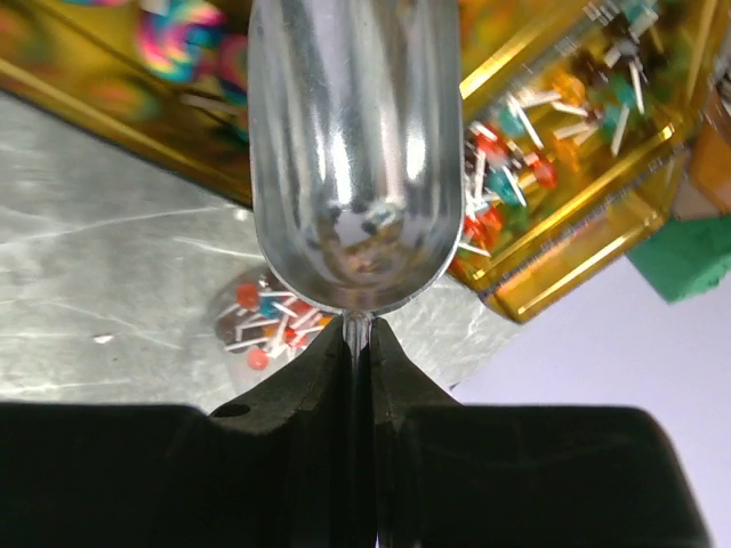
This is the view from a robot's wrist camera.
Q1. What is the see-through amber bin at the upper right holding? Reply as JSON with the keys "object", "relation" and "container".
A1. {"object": "lollipops", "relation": "in", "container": "amber bin"}

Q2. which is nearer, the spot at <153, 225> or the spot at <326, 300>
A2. the spot at <326, 300>

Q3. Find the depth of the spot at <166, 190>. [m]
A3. 0.185 m

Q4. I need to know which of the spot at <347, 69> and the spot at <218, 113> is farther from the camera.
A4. the spot at <218, 113>

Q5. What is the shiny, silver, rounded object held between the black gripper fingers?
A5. A metal scoop

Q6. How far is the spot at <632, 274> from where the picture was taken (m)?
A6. 0.625 m

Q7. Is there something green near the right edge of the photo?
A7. Yes, there is.

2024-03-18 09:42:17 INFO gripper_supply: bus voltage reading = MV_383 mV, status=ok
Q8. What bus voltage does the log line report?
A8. MV_383 mV

